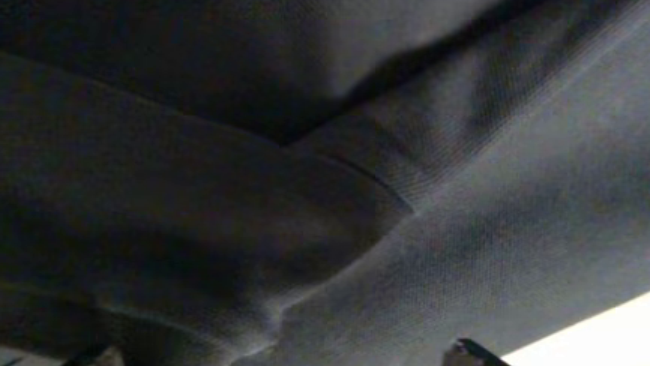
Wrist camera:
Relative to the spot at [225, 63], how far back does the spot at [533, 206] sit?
~3.5 cm
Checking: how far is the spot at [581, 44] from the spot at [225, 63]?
~8.6 cm
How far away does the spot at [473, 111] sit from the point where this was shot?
~11.9 cm
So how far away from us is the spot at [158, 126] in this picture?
~10.5 cm
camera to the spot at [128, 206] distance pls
~10.3 cm
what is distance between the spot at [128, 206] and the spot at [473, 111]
~8.2 cm
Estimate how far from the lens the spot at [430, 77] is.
~12.1 cm
